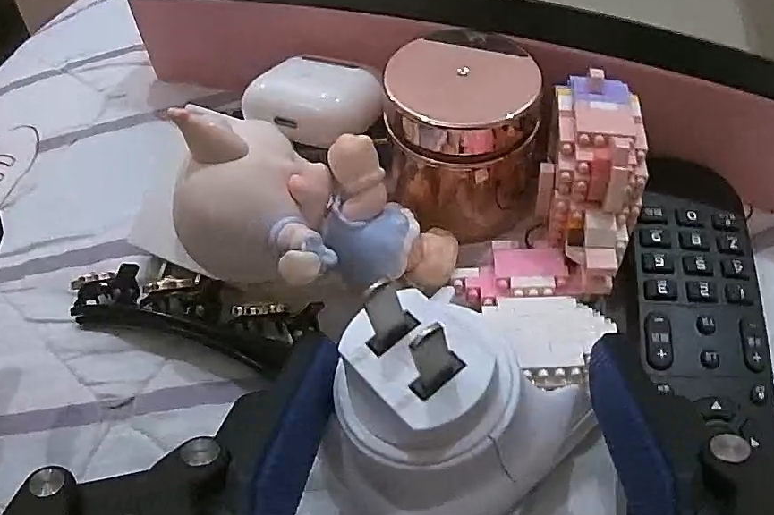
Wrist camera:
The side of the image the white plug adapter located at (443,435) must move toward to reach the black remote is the right.
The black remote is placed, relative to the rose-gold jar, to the right in this shot.
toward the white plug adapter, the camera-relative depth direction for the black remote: closer
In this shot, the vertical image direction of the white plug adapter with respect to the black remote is down.
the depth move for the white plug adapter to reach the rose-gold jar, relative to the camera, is farther
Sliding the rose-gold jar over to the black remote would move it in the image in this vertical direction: down.
